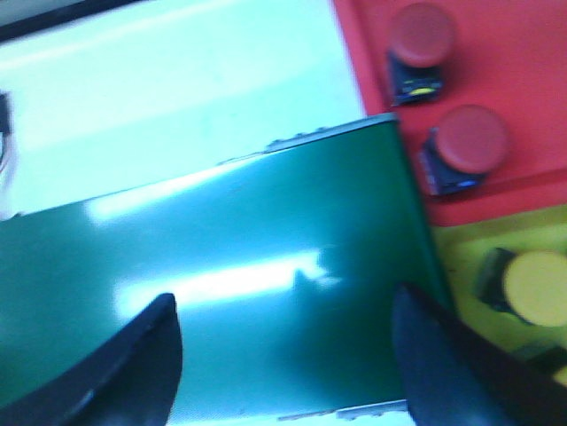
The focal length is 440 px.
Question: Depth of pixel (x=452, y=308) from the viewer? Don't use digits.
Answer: twenty-four centimetres

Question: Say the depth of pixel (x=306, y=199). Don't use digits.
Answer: twenty-five centimetres

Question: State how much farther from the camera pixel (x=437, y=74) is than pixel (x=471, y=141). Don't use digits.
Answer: four centimetres

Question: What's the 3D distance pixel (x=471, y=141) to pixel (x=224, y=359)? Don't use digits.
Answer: eighteen centimetres

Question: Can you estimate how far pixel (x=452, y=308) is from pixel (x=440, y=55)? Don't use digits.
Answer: fourteen centimetres

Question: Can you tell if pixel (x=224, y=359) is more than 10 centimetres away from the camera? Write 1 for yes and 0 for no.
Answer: 1

